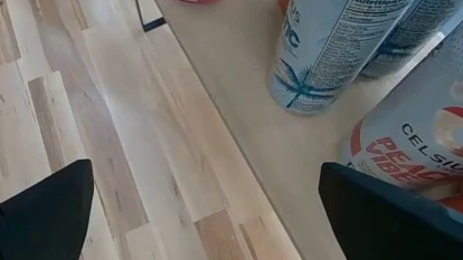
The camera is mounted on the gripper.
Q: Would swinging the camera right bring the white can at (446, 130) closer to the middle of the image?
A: yes
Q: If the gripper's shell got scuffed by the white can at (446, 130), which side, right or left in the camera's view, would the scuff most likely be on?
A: right
